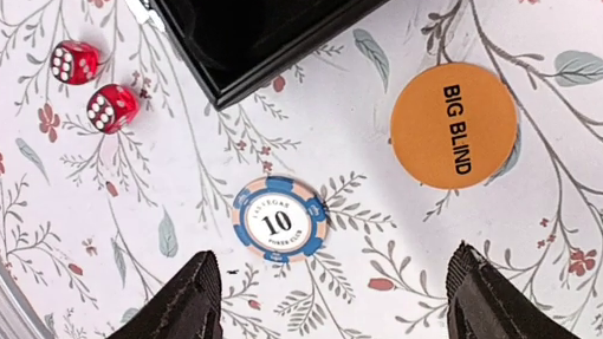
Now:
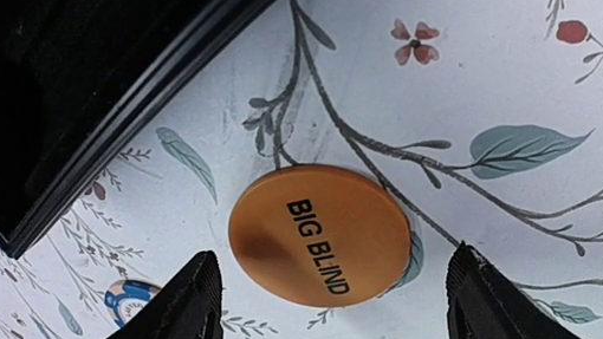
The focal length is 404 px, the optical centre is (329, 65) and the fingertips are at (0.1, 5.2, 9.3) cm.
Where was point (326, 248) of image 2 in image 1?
[462, 128]
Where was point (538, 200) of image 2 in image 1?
[593, 109]
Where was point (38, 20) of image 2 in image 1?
out of view
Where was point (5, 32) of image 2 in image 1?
out of view
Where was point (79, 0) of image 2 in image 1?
out of view
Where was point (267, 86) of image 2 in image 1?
[442, 6]
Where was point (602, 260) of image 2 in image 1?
out of view
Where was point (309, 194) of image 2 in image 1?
[458, 82]
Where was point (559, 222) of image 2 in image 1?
out of view
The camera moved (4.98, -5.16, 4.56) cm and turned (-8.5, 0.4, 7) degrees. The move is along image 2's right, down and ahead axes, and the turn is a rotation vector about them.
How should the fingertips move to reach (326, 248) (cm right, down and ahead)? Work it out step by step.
Same point in image 1: (462, 128)
Lens distortion: noticeable, but triangulation still works here
Corrected for the turn = (462, 128) rotated by (8.5, -0.4, -7) degrees = (461, 51)
Parallax in y = 51 - 248 = -197 px
Pixels from centre = 51 - 65 = -14 px
Depth = (focal length · move down - pixels from centre · move ahead) / parallax = (404 · (-5.16) - (-14) · 4.56) / (-197) = (-2084.64 - (-63.84)) / (-197) = -2020.8 / (-197) = 10.3 cm
Right of the camera ≈ -0.1 cm
Down from the camera ≈ 5.0 cm
Offset = (right, down, depth) - fingertips = (-0.1, 5.0, 10.3) - (0.1, 5.2, 9.3) = (-0.2, -0.2, 1.0) cm
If I closed now, would that point be between the fingertips? maybe
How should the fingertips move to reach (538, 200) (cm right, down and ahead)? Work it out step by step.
Same point in image 1: (593, 109)
Lens distortion: too large to triangulate
Depth ≈ 9.3 cm
Right of the camera ≈ 5.6 cm
Down from the camera ≈ 3.6 cm
Offset = (right, down, depth) - fingertips = (5.6, 3.6, 9.3) - (0.1, 5.2, 9.3) = (5.5, -1.6, 0.0) cm
If I closed now, would that point be between the fingertips? no
